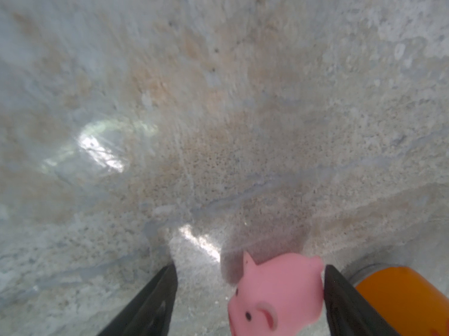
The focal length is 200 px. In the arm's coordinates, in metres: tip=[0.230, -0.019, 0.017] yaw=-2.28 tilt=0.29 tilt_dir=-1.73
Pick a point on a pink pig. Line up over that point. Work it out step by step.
Pink pig: pixel (276, 302)
Where the gripper would land: (246, 276)
Offset right in the image ≈ 0.010 m
Offset up in the image ≈ -0.004 m
Image right, in the arm's axes = (cos(yaw), sin(yaw)) = (cos(-2.28), sin(-2.28)) = (-0.651, -0.759)
Image up, in the arm's axes = (-sin(yaw), cos(yaw)) = (0.759, -0.651)
Move = offset right * image right + offset up * image up = 0.010 * (-0.651, -0.759) + (-0.004) * (0.759, -0.651) = (-0.010, -0.005) m
Goal = tip + move = (0.230, -0.019) + (-0.010, -0.005) = (0.220, -0.024) m
Length of the move = sqrt((-0.010)^2 + (-0.005)^2) = 0.011 m
Lined up before the move (within 0.02 m)? 0.011 < 0.02, so yes
